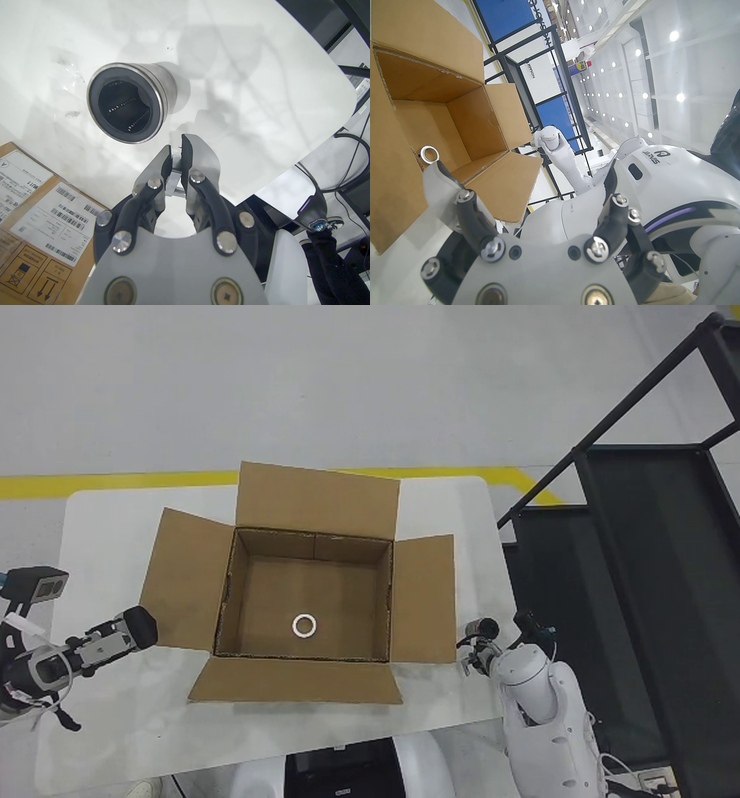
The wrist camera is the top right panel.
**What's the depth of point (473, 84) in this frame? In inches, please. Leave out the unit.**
15.8

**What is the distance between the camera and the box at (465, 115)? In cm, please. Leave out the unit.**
46.4

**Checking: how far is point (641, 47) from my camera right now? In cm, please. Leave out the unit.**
392.8

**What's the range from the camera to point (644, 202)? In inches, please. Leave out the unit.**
12.0

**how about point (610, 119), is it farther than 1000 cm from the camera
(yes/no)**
no

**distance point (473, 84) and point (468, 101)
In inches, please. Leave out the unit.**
2.9

